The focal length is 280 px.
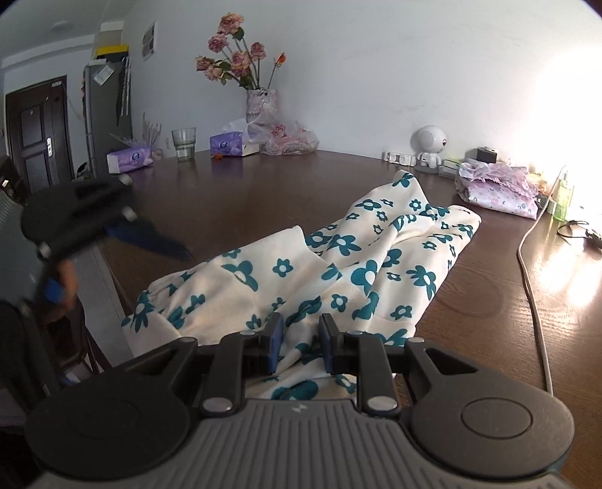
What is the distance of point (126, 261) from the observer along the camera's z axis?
0.264m

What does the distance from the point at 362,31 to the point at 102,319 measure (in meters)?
1.658

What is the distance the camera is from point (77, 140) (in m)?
2.561

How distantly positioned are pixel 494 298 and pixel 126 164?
38.15 inches

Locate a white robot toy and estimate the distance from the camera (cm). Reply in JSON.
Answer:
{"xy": [431, 149], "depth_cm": 66.3}

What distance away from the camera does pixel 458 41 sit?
1.645ft

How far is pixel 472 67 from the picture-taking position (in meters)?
0.518

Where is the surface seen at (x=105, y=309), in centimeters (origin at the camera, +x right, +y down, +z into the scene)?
(-104.5, 28.1, 121.1)

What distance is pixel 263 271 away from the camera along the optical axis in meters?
0.179

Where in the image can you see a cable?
(527, 271)

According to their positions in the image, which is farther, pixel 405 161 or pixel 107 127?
pixel 107 127

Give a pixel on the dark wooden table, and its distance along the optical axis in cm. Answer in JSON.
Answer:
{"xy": [245, 196], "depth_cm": 45.7}

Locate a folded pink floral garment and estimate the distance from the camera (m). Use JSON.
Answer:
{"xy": [497, 186], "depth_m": 0.411}

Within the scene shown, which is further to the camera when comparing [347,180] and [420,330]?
[347,180]

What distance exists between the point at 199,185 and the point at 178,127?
1.595 meters

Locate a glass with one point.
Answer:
(184,145)

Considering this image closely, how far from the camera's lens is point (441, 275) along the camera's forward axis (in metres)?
0.210

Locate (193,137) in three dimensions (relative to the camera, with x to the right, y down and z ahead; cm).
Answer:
(-37.1, -40.6, 85.1)

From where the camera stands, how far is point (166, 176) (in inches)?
24.67

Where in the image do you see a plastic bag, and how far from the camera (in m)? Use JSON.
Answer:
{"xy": [290, 141], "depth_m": 0.842}

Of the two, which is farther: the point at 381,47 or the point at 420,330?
the point at 381,47

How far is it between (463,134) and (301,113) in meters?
0.589

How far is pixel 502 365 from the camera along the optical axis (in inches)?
5.63
